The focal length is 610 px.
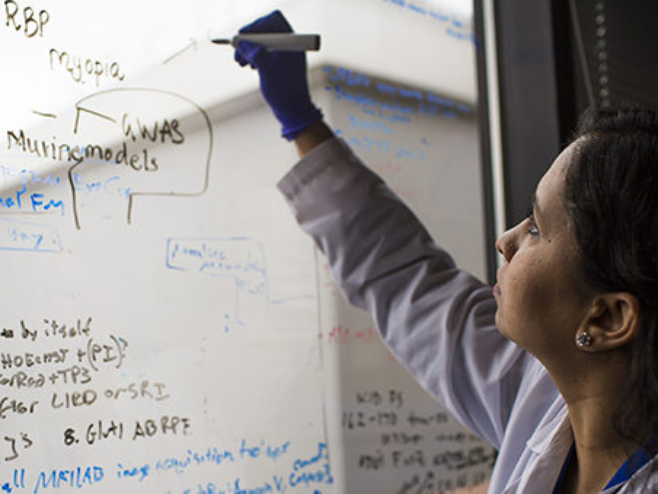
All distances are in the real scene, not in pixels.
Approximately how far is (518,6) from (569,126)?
0.95 feet

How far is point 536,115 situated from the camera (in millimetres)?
1374

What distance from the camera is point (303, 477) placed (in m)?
1.07

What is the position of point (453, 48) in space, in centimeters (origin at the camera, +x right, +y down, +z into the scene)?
(28, -44, 138)

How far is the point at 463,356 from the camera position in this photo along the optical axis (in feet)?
3.35

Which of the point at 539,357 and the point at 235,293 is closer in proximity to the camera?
the point at 539,357

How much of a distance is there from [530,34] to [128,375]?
1.11 meters

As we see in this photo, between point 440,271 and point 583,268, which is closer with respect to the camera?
point 583,268

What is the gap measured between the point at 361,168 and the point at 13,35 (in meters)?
0.58

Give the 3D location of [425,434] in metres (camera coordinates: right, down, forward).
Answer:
(0.20, 0.39, 1.28)

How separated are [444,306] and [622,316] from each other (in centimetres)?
35

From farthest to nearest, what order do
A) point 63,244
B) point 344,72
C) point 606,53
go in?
1. point 606,53
2. point 344,72
3. point 63,244

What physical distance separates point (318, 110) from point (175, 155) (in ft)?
0.91

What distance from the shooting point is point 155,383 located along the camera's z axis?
3.00 feet

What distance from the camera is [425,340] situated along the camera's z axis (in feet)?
3.42

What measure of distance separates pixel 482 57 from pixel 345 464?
93 cm

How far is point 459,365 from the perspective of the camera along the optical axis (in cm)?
102

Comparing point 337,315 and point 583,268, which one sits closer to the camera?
point 583,268

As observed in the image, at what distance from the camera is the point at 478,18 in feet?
4.59

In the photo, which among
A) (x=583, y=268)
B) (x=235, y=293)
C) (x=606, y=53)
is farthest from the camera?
(x=606, y=53)

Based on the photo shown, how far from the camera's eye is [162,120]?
37.5 inches

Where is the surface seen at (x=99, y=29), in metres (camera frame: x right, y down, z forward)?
(-0.35, -0.33, 0.90)

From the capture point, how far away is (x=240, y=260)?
40.7 inches
